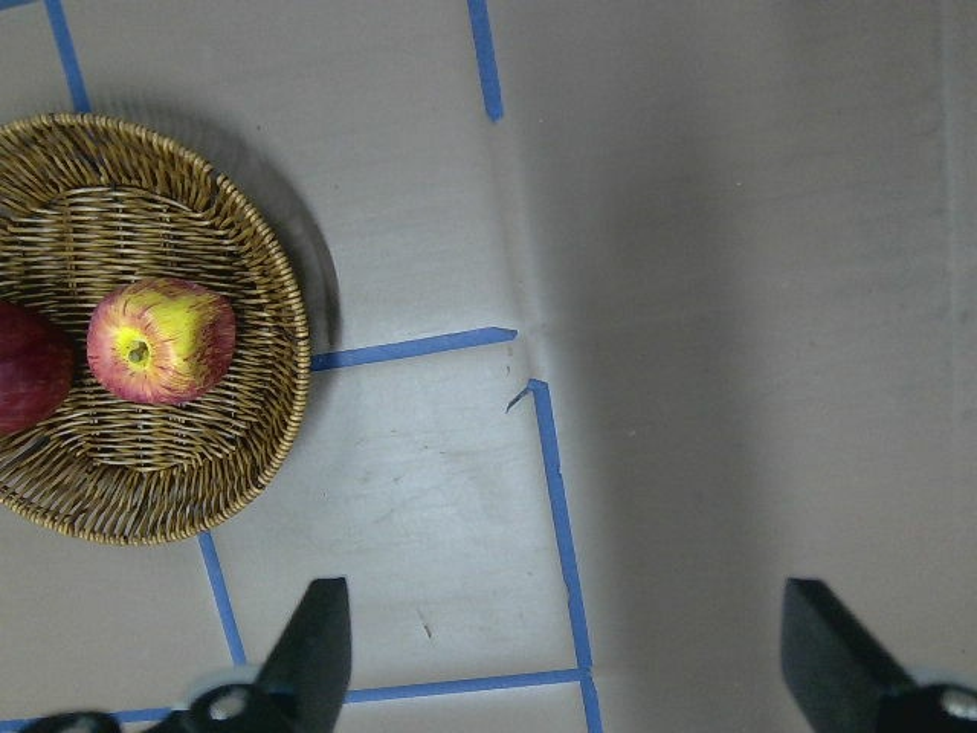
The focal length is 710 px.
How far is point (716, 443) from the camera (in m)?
0.428
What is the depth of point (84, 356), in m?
0.440
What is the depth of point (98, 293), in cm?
43.1
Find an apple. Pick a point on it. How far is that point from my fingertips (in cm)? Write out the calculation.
Where the fingertips would meet: at (552, 538), depth ≈ 15.9 cm
Apple: at (161, 332), depth ≈ 36.1 cm
Ahead = object depth - fingertip depth = 36.1 - 15.9 = 20.2 cm
Right of the fingertips ≈ -18.4 cm
Down from the fingertips ≈ -5.6 cm
Distance = sqrt(ahead^2 + right^2 + down^2) = sqrt(20.2^2 + (-18.4)^2 + (-5.6)^2) = 27.9 cm
